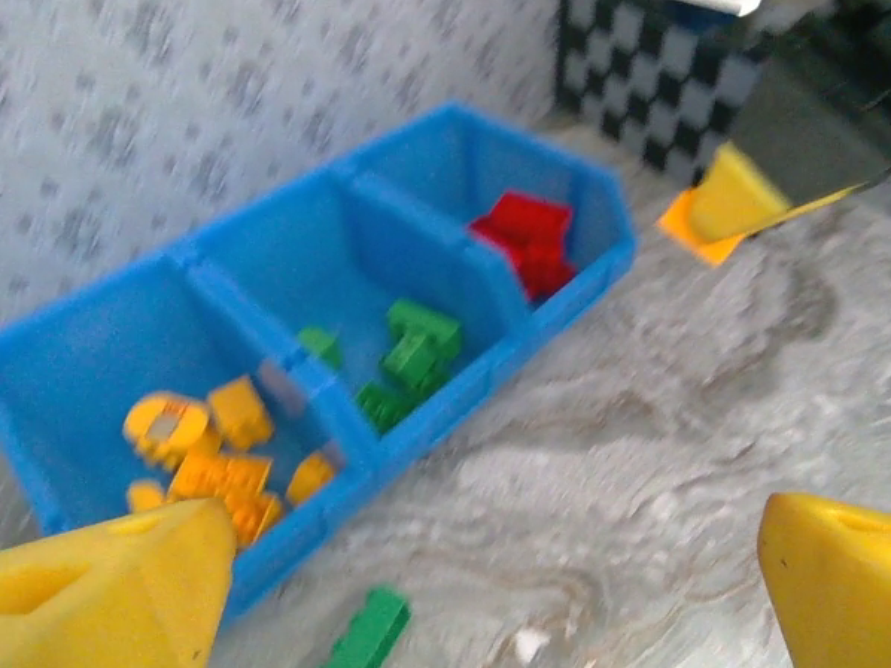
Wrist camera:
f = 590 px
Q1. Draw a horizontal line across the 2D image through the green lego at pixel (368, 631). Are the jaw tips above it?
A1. yes

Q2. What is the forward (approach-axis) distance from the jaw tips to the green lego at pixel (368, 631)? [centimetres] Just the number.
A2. 15.2

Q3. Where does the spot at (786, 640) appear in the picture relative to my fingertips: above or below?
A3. below

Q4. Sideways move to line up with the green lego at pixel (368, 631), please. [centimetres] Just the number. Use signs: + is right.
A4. -6.9

